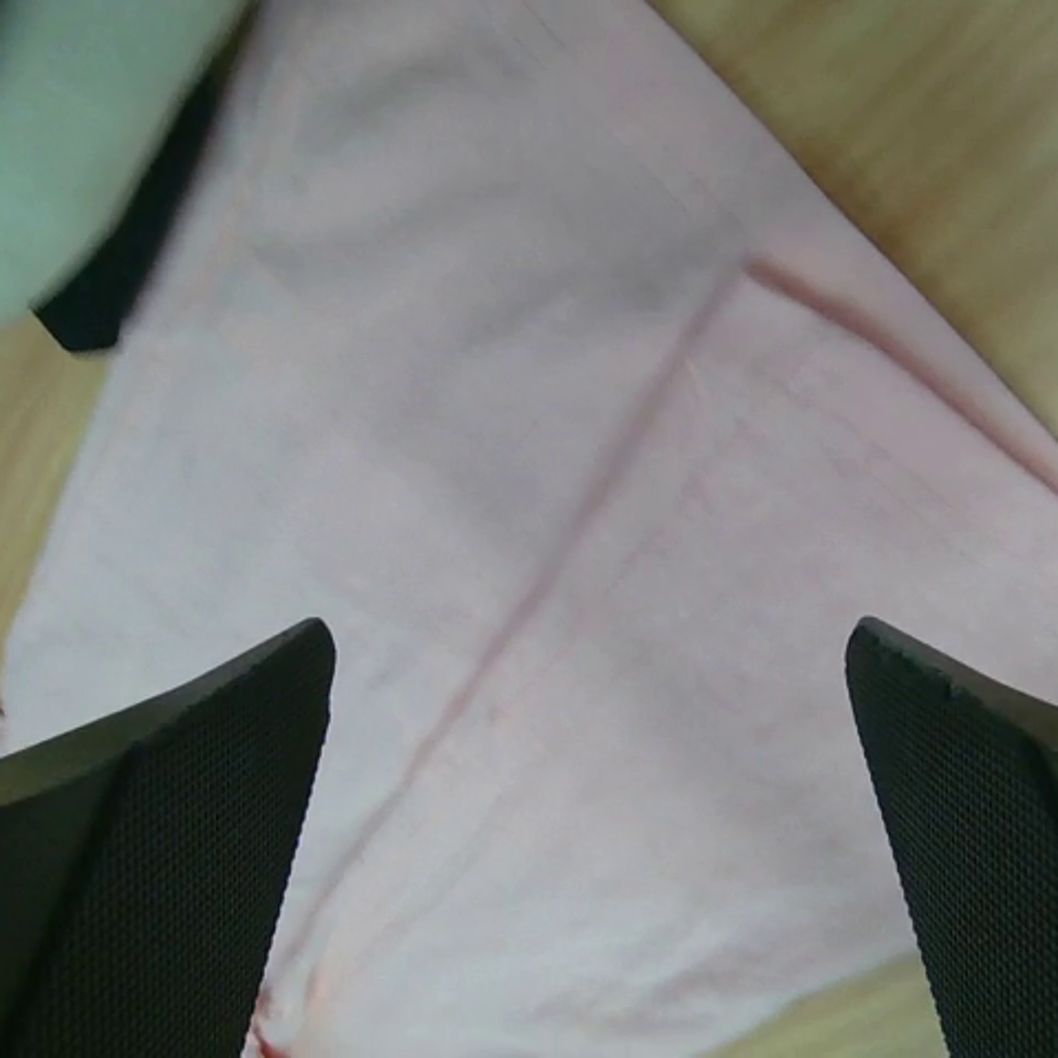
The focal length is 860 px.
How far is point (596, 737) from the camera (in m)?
0.268
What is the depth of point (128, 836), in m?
0.084
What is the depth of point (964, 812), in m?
0.103
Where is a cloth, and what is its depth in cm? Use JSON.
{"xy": [488, 384], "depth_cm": 22.9}
